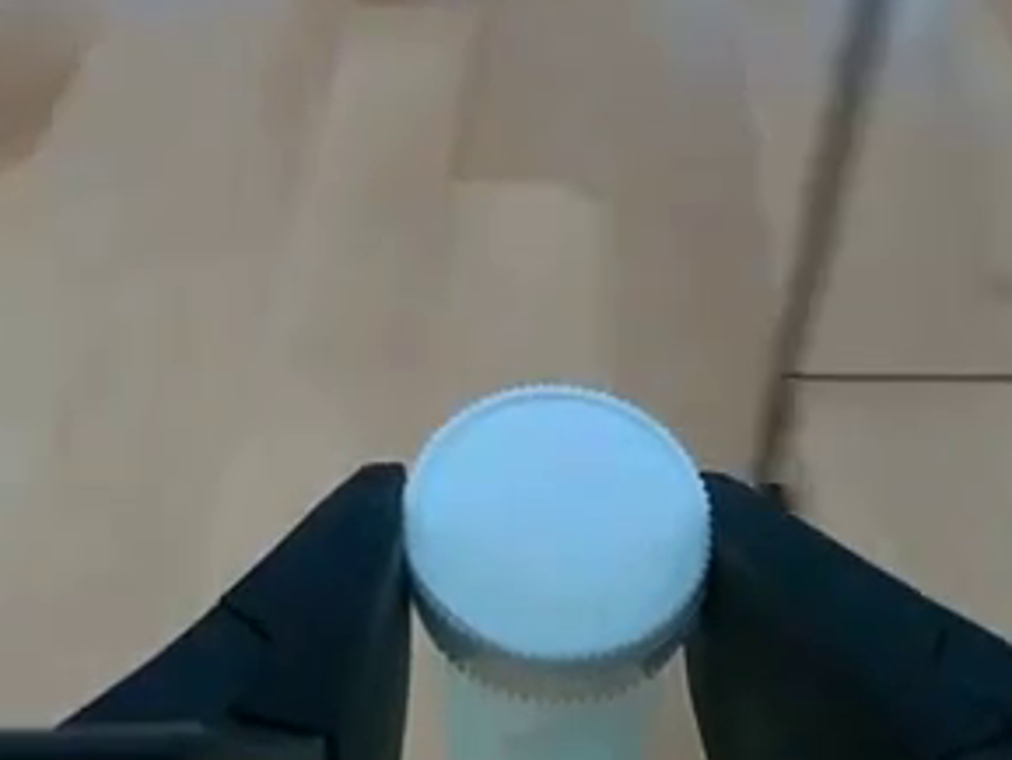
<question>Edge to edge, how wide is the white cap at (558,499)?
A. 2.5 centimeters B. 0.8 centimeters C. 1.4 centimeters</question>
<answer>A</answer>
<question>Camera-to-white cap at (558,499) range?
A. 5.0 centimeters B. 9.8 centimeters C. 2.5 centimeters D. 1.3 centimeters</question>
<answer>B</answer>
